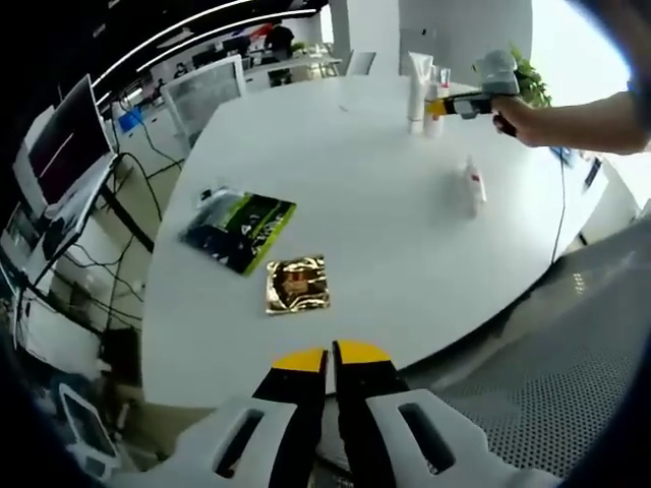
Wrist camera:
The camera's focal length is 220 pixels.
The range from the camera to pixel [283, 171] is 0.341 m.
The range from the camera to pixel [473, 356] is 0.156 m.
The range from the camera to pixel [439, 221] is 0.254 m.
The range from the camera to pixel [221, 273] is 0.231 m.
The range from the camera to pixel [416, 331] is 0.178 m.
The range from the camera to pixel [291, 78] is 3.230 m.
